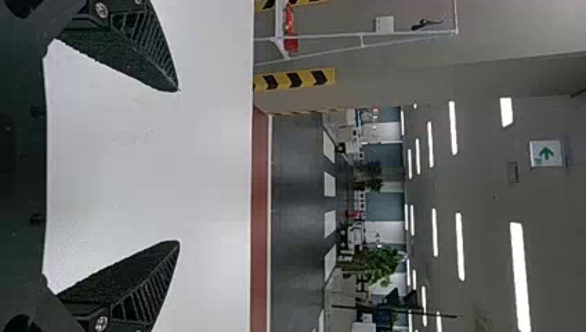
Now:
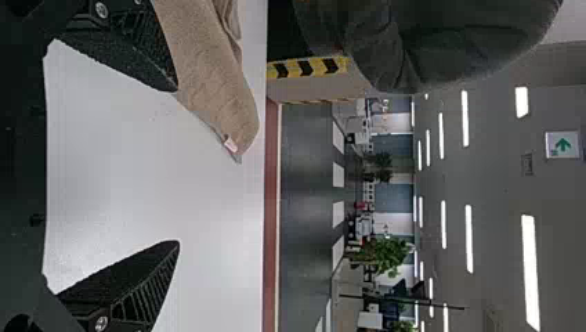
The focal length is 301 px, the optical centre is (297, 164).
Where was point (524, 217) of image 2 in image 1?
[512, 224]
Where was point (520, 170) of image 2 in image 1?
[507, 178]
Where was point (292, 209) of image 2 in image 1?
[283, 220]
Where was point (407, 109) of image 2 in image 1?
[396, 119]
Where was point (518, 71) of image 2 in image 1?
[503, 82]
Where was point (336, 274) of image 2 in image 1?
[328, 284]
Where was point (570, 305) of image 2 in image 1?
[558, 311]
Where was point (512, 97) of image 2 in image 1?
[497, 107]
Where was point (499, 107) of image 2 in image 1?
[485, 116]
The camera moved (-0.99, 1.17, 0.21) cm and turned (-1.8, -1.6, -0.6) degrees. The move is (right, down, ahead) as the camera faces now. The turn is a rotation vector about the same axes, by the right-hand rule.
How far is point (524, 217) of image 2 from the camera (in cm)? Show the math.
Same point in image 1: (512, 224)
Lens distortion: small
Corrected for the turn = (512, 224) rotated by (1.8, 1.6, 0.6) degrees = (523, 218)
Shift in x = 523 − 524 = -1 px, too small to triangulate
Estimated depth ≈ 352.9 cm
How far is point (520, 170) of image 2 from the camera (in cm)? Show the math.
Same point in image 1: (507, 178)
Lens distortion: small
Corrected for the turn = (507, 178) rotated by (1.8, 1.6, 0.6) degrees = (519, 171)
Shift in x = 519 − 520 = -1 px, too small to triangulate
Estimated depth ≈ 370.4 cm
